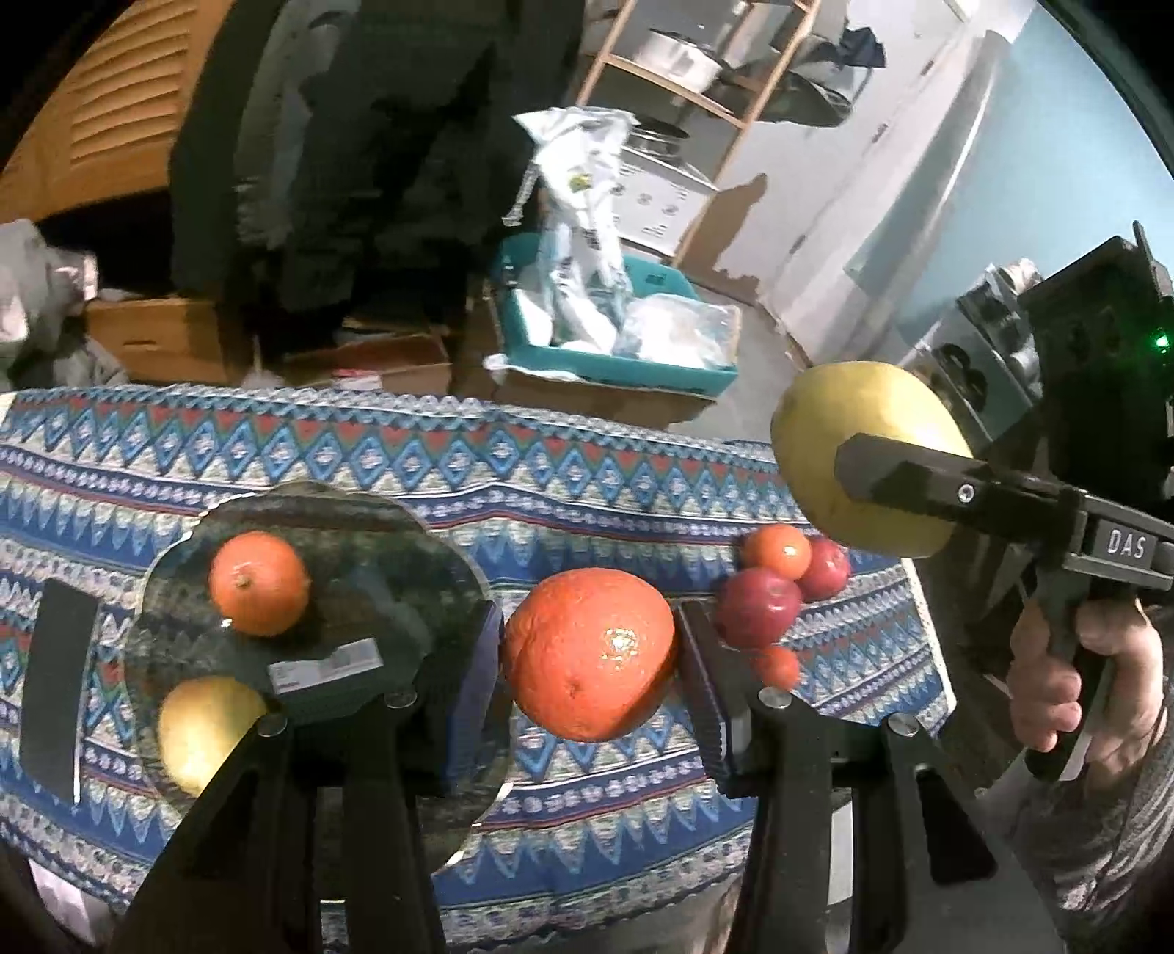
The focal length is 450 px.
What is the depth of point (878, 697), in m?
0.39
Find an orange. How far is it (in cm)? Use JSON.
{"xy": [588, 654], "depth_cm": 9.7}
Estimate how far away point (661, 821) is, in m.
0.24
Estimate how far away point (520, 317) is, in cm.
49.9
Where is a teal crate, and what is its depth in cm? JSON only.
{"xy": [519, 249], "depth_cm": 56.8}
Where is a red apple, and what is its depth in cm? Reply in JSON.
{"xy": [760, 604], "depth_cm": 33.9}
